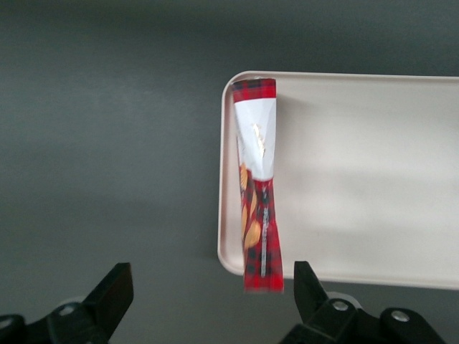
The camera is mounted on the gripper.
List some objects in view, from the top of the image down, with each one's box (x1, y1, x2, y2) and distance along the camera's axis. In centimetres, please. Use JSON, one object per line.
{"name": "white plastic tray", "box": [218, 72, 459, 290], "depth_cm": 35.4}
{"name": "red plaid snack packet", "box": [232, 79, 283, 292], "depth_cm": 24.8}

